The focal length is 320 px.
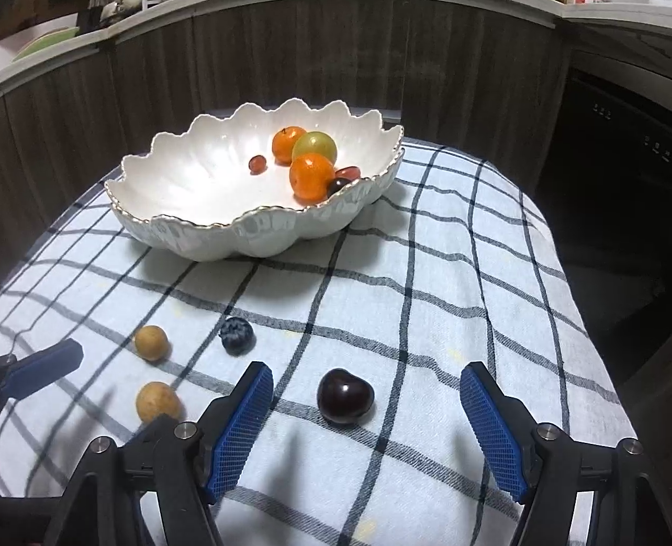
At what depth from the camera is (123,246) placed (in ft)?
0.894

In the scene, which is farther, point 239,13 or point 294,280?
point 239,13

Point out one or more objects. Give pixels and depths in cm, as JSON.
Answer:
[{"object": "glossy dark red cherry", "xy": [345, 402], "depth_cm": 14.2}]

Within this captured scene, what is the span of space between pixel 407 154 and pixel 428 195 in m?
0.104

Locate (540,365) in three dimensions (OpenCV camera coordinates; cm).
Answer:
(12.1, 5.5, 15.9)

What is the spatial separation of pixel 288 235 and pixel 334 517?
0.529ft

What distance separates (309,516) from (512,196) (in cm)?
34.6

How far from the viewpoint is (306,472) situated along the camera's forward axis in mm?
132

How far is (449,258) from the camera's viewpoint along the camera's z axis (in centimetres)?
23.9

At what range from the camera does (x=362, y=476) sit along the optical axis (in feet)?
0.424

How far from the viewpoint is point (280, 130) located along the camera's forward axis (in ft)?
1.251

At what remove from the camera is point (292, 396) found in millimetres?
165

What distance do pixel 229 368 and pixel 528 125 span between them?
86.2cm

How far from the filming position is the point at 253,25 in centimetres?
64.1

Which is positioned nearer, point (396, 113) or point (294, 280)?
point (294, 280)

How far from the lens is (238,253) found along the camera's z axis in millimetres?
221

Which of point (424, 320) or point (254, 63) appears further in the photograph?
point (254, 63)

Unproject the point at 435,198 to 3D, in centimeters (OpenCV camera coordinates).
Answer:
(10.0, -7.6, 31.1)
